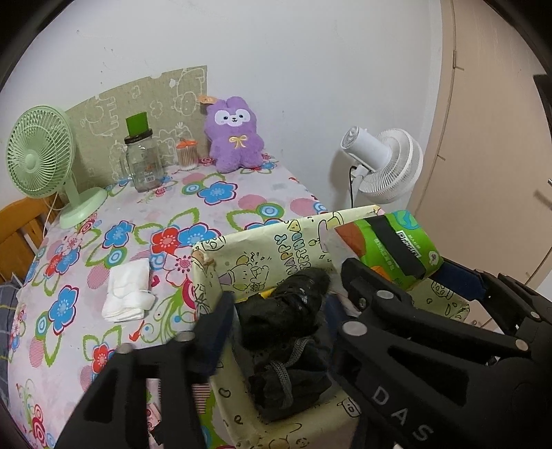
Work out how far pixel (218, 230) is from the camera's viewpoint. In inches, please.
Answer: 12.8
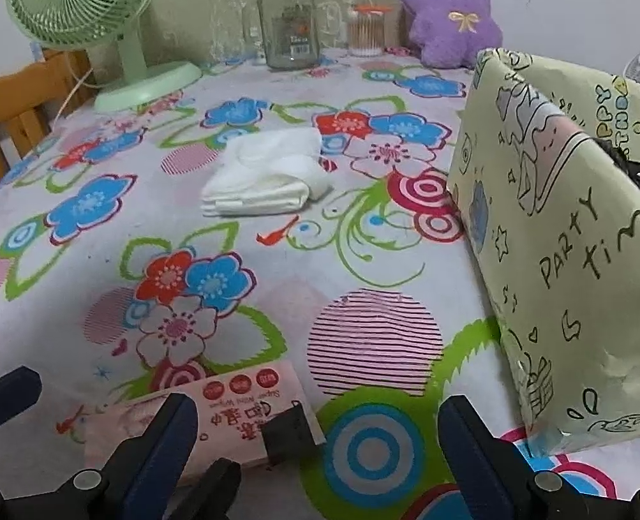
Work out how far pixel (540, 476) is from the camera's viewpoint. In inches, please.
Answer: 2.6
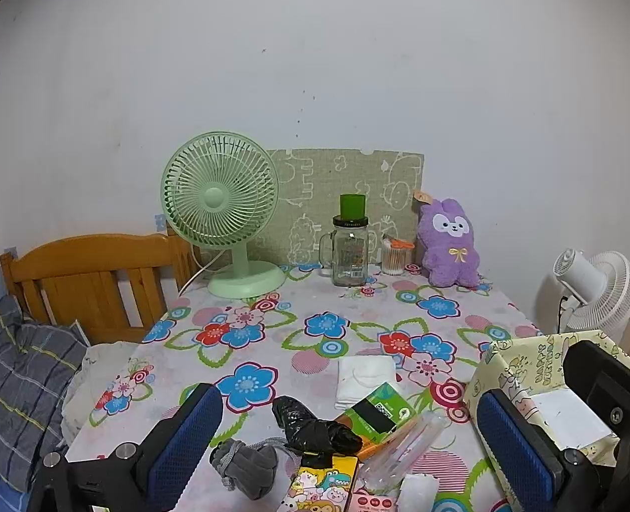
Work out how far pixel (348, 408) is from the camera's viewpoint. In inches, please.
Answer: 11.2
